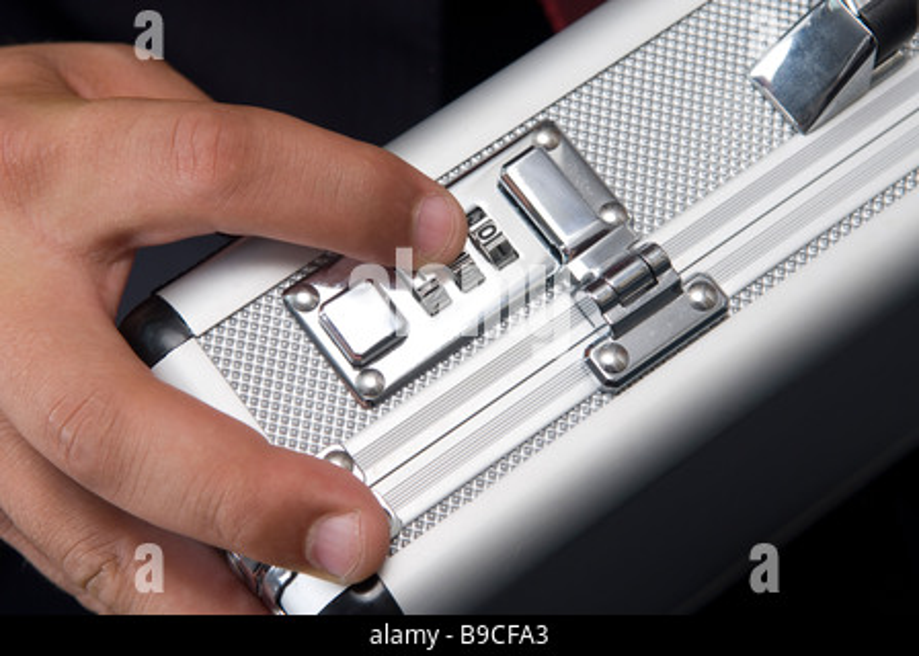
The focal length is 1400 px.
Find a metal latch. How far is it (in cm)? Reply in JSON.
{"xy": [608, 261], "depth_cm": 28.1}
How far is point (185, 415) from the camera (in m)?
0.272
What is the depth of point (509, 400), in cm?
28.1
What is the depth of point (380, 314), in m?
0.280
